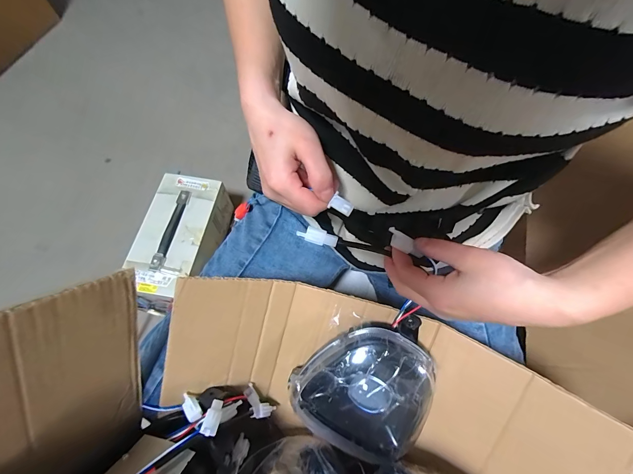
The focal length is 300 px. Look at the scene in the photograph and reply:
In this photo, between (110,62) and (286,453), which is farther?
(110,62)

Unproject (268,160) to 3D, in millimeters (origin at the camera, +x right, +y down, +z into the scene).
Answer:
(-38, -60, 238)

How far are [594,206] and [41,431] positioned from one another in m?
0.660

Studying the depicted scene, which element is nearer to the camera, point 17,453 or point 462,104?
point 462,104

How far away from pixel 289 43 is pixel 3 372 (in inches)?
10.98

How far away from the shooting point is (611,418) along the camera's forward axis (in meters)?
0.228

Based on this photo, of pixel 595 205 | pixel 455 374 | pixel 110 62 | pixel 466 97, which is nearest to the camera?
pixel 466 97

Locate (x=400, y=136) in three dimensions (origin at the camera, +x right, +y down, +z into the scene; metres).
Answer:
(0.053, -0.064, 0.190)

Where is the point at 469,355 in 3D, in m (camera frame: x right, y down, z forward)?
(0.149, 0.116, 0.293)

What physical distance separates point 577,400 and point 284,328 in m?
0.259

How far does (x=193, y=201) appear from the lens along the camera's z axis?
0.715 metres

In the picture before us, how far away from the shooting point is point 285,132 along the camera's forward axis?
23.3 centimetres

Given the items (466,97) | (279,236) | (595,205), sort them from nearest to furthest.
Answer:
(466,97), (279,236), (595,205)

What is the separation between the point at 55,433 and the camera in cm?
23.3

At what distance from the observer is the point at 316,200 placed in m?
0.247

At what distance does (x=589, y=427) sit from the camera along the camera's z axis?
236mm

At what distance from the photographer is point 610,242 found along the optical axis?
21.1cm

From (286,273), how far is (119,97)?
4.417ft

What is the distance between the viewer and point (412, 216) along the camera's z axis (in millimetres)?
287

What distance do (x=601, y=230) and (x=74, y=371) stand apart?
619 millimetres

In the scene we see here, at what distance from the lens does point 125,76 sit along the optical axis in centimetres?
130.2

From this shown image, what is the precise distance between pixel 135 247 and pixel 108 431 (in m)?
0.464

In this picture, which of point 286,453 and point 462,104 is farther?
point 286,453
